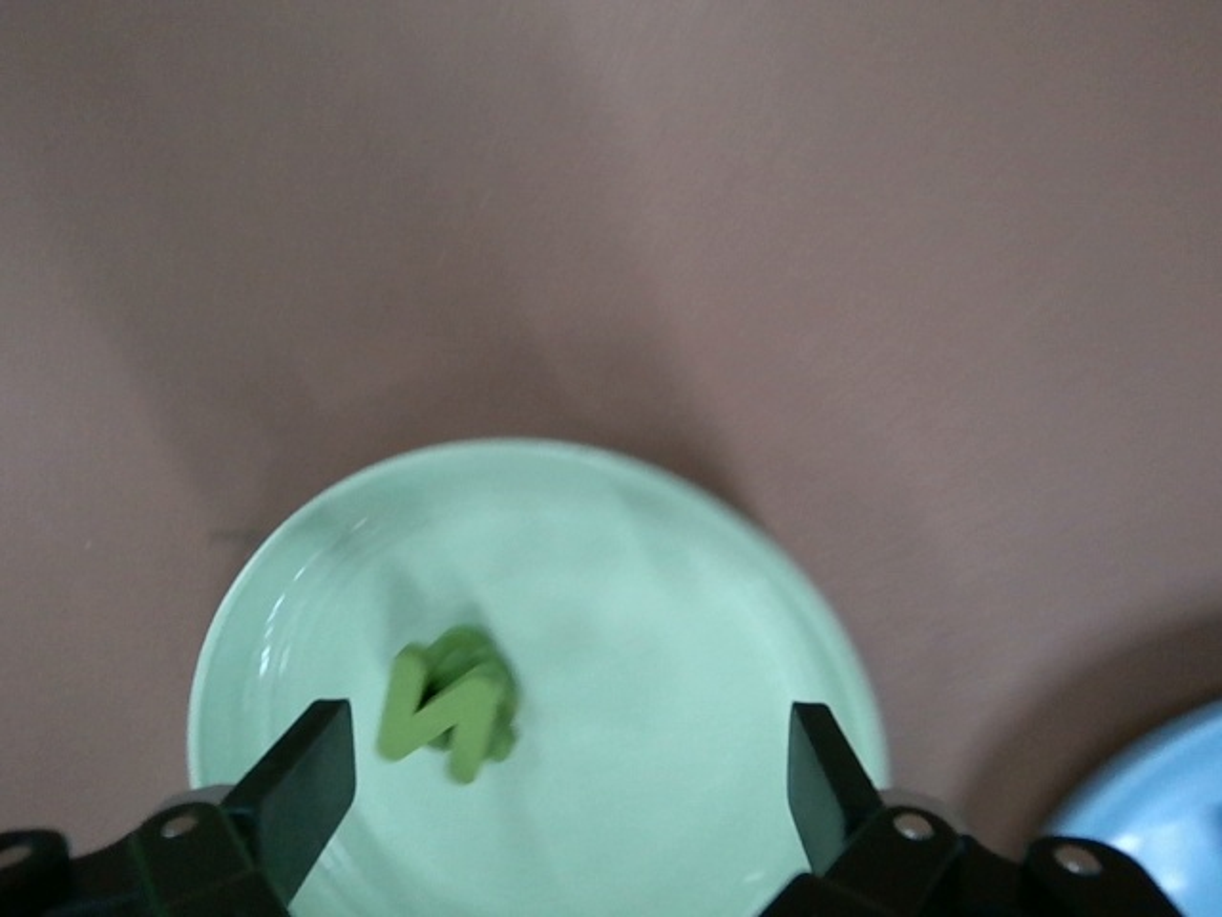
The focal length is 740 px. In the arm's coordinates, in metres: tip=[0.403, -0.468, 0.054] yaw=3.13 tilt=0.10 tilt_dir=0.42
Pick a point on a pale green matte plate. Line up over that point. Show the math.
Pale green matte plate: at (663, 639)
Where the gripper would land: (600, 650)
Gap right in the image ≈ 0.019 m
Gap up in the image ≈ 0.004 m
Image right, in the arm's axes = (cos(yaw), sin(yaw)) = (cos(3.13), sin(3.13)) = (-1.000, 0.012)
Image up, in the arm's axes = (-sin(yaw), cos(yaw)) = (-0.012, -1.000)
Move = gap right · image right + gap up · image up = 0.019 · (-1.000, 0.012) + 0.004 · (-0.012, -1.000) = (-0.019, -0.004) m
Goal = tip + move = (0.403, -0.468) + (-0.019, -0.004) = (0.384, -0.472) m
Distance to move = √((-0.019)² + (-0.004)²) = 0.019 m
Lined up to begin with (within 0.02 m)? 0.019 < 0.02, so yes
